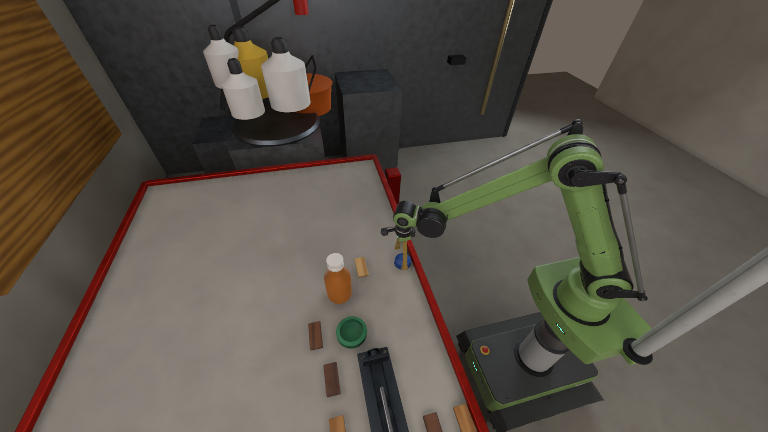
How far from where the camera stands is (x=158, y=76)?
2.426 m

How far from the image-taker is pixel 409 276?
129.9 centimetres

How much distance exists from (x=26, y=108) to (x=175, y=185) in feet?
2.382

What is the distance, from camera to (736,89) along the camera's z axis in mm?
3074

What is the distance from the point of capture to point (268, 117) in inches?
87.06

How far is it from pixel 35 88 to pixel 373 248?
1.933m

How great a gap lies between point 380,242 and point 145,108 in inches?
99.26

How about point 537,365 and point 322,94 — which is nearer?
point 537,365

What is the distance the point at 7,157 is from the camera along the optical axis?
1.364 m

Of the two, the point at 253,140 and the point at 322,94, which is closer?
the point at 253,140

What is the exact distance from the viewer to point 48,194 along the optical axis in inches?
60.62

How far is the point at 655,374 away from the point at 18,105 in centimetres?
367.4

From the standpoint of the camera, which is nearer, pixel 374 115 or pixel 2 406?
pixel 2 406

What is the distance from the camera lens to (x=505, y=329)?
1796mm

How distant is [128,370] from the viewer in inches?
39.67

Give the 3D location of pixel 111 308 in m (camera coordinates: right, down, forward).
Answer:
(-1.047, 0.355, 1.163)

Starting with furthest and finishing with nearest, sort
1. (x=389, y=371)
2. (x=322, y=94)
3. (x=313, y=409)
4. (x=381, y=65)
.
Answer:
(x=381, y=65), (x=322, y=94), (x=389, y=371), (x=313, y=409)

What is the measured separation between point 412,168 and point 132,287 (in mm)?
2493

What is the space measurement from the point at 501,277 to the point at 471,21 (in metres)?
2.249

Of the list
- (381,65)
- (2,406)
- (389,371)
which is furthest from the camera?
(381,65)

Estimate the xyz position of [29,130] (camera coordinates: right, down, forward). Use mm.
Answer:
(-1747, -421, 1491)

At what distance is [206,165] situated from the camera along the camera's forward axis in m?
2.470

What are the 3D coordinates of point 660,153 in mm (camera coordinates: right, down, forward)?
(3216, -727, 3518)
